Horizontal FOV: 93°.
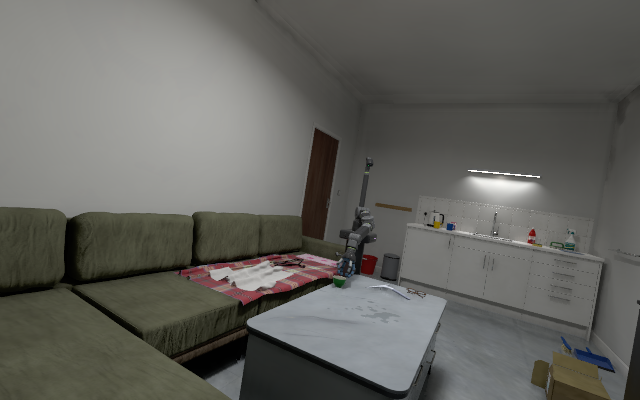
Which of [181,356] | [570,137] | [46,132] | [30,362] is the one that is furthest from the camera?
[570,137]

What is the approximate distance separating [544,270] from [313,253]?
267.3cm

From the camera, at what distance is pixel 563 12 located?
235.6 cm

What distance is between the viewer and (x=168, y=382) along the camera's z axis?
101.0 centimetres

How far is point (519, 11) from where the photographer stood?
2421 mm

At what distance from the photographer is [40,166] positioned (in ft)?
5.425

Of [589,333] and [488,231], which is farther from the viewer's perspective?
[488,231]

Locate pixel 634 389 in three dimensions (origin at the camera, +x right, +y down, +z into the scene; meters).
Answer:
(1.663, 1.002, 1.617)

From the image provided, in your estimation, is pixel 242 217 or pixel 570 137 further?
pixel 570 137

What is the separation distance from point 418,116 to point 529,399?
3.894 m

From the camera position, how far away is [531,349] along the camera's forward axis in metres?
2.853

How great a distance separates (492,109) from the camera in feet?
14.390

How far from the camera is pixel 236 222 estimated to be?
262.1 cm

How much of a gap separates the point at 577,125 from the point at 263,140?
13.039ft

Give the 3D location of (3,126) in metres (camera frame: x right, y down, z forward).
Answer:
(-1.560, -0.362, 1.508)

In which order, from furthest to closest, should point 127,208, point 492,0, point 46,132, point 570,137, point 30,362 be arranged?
point 570,137 > point 492,0 > point 127,208 > point 46,132 > point 30,362

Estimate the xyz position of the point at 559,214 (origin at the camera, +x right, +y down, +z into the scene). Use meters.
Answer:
(3.097, 0.187, 3.954)

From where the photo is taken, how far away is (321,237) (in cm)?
471.2

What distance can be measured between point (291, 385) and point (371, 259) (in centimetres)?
368.3

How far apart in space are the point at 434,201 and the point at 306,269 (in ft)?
9.054

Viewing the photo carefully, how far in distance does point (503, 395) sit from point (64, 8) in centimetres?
349.8

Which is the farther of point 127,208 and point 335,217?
point 335,217

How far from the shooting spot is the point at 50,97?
64.88 inches
